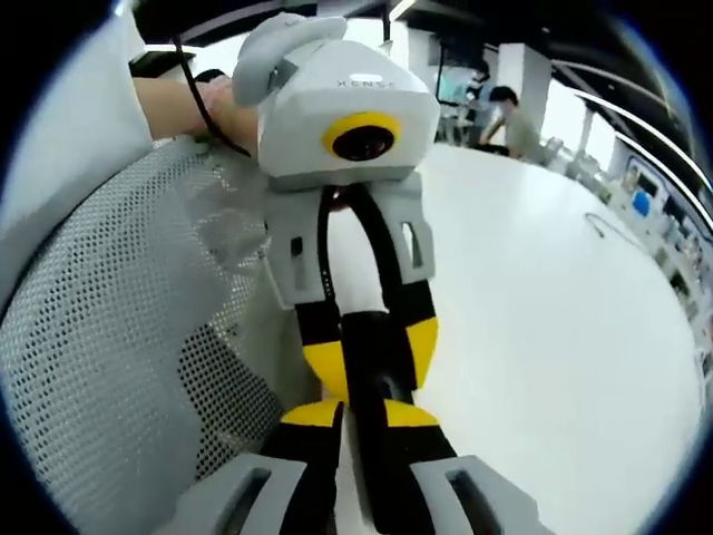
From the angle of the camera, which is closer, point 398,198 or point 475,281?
point 398,198

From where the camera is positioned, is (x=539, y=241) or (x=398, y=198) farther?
(x=539, y=241)

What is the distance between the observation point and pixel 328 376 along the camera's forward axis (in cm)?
11.8

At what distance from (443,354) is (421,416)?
0.282ft

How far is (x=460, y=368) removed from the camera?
0.502 feet

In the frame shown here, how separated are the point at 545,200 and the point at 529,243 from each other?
27.4cm

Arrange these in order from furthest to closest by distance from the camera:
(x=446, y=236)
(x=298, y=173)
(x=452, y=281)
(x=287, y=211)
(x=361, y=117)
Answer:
(x=446, y=236), (x=452, y=281), (x=287, y=211), (x=298, y=173), (x=361, y=117)

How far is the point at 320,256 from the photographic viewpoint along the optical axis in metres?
0.119

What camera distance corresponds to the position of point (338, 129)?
6.4cm

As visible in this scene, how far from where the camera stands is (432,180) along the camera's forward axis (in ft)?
1.255

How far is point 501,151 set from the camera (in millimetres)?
1530

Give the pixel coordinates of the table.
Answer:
(558, 336)

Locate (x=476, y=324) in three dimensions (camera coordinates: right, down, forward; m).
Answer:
(0.099, 0.032, 0.178)

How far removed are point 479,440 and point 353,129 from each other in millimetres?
180

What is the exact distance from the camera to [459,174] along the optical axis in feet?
1.377

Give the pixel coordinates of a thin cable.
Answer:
(592, 215)

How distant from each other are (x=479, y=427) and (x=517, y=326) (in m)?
0.101

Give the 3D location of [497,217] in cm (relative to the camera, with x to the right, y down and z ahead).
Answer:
(21.2, -10.5, 30.2)

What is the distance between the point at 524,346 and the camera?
0.529 ft
